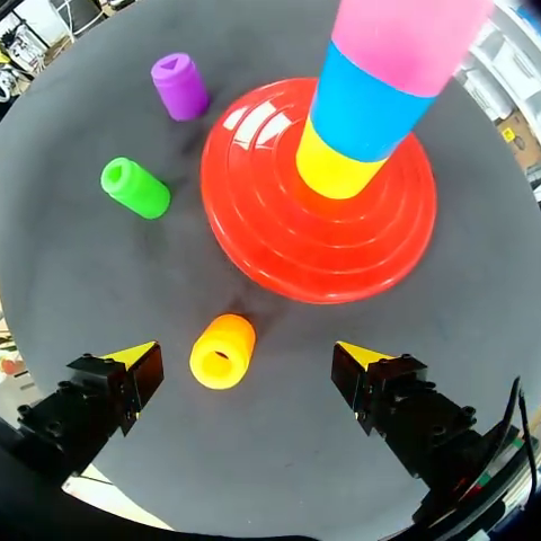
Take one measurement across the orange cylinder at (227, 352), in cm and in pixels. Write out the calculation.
Real size ≈ 2.6 cm
Opposite edges: (195, 342), (250, 360)
Size in the image = √((250 - 195)² + (360 - 342)²) = 58 px
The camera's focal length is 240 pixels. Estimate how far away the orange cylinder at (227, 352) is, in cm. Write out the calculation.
Depth = focal length · real size / size in the image = 240 · 2.6 / 58 = 10.8 cm
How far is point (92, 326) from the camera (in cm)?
15.9
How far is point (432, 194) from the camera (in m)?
0.125
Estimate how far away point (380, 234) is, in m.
0.126
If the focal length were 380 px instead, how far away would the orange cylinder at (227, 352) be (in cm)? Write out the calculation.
Depth = focal length · real size / size in the image = 380 · 2.6 / 58 = 17.0 cm
